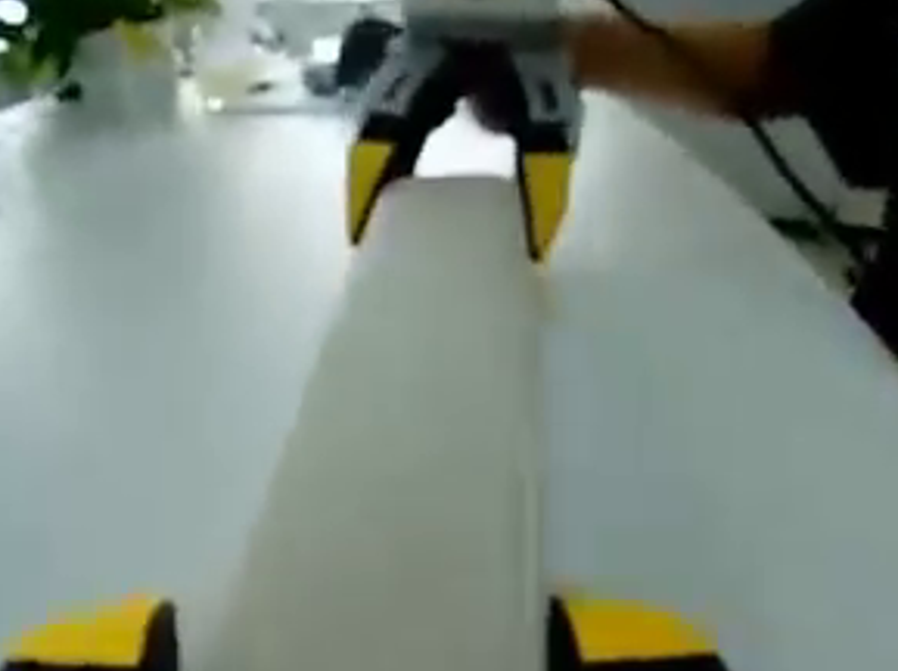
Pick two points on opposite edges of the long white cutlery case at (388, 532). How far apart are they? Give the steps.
True span ~ 5.3 cm
Endpoints: (253, 532), (542, 532)
Apparent span = 542 - 253 = 289 px
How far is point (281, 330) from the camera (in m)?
0.268
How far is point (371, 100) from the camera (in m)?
0.299
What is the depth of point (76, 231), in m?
0.416
